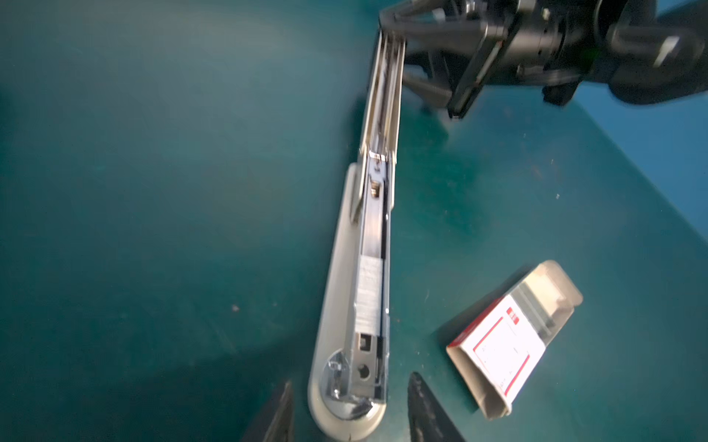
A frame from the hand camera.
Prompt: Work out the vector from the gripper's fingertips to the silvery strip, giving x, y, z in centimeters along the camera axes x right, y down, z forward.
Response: (0.9, -2.5, 2.0)

